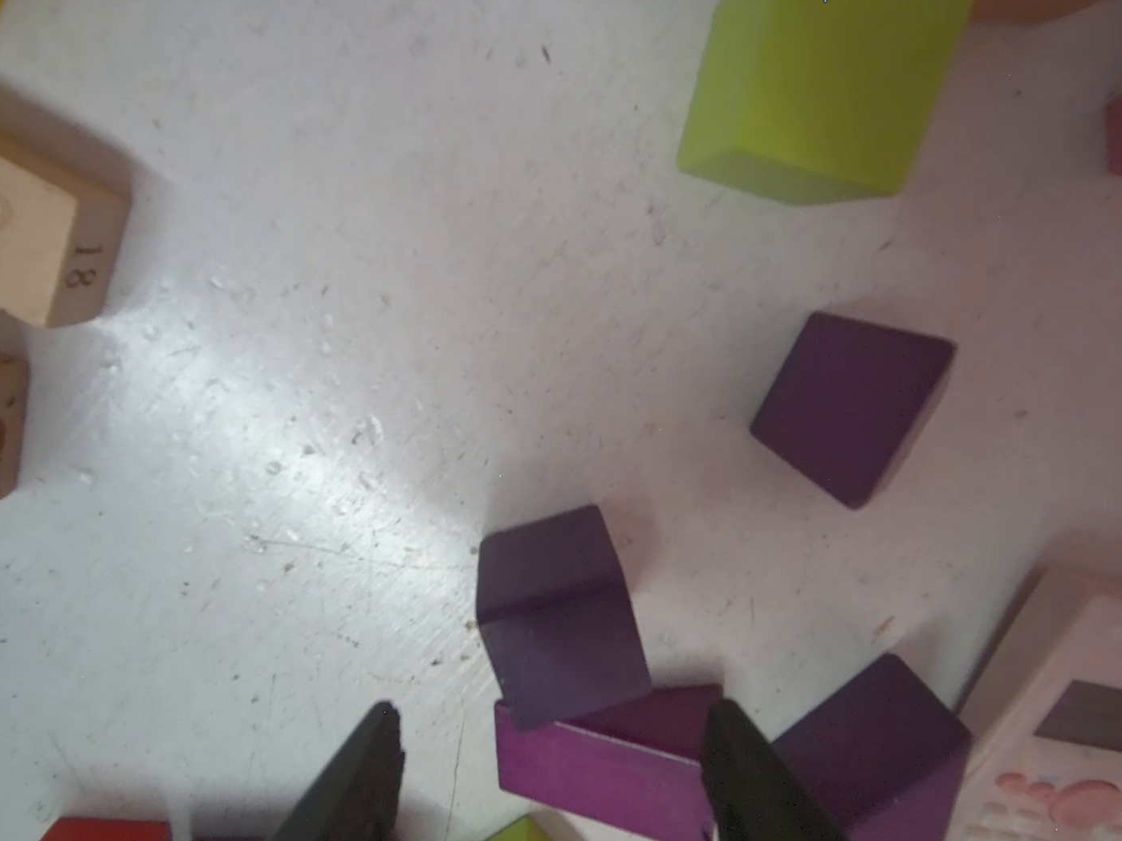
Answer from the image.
breadth of the dark purple wooden cube at pixel (554, 613) (centimeters): 3
the purple wooden bar at pixel (598, 771) z-depth (centimeters): 14
